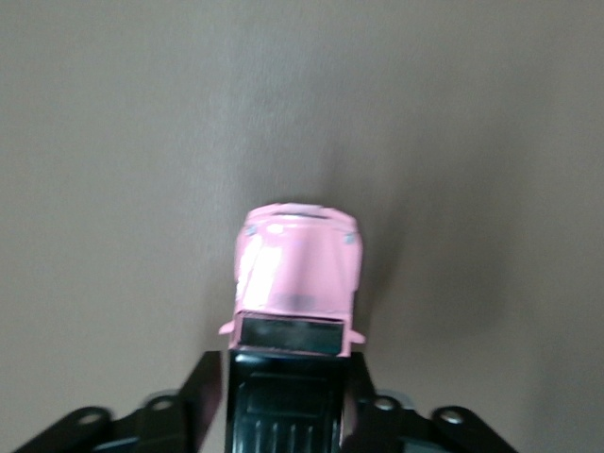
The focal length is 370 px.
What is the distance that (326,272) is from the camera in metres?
0.142

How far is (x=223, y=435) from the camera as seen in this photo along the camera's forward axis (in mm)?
188

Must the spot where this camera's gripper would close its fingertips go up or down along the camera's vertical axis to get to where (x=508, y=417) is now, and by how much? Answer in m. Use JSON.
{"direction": "down", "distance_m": 0.032}

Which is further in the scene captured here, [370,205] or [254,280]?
[370,205]

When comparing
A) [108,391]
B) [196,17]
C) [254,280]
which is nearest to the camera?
[254,280]

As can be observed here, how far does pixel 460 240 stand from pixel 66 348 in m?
0.203

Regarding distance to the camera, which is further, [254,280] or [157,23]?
[157,23]

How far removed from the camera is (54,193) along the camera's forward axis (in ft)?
0.573

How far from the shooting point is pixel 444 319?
0.582 ft

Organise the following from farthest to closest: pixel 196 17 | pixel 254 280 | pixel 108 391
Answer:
pixel 108 391 → pixel 196 17 → pixel 254 280

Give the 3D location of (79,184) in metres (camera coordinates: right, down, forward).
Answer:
(-0.108, -0.022, 0.174)

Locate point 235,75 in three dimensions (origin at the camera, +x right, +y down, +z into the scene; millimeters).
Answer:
(-32, -70, 166)

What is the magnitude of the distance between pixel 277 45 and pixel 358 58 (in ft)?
0.120

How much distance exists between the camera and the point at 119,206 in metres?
0.175

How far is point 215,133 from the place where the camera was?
0.169 meters

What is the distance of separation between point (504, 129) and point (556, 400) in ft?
0.448

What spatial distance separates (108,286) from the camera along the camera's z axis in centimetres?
18.0

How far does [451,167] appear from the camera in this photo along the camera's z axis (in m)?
0.169

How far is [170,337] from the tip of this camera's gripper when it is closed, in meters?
0.060

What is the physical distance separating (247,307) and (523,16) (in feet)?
0.565

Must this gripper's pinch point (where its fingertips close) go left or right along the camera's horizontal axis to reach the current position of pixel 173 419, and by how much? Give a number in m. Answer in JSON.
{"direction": "left", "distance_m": 0.028}

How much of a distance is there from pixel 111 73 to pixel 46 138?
0.145 feet

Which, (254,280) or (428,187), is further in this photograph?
(428,187)

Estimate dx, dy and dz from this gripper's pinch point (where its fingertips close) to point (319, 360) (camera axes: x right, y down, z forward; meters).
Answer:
(0.016, -0.015, -0.030)

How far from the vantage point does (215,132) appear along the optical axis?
0.169 metres

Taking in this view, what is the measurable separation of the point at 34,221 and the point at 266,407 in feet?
0.470

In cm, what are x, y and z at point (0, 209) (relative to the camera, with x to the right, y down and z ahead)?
(-14.8, -1.0, 17.6)
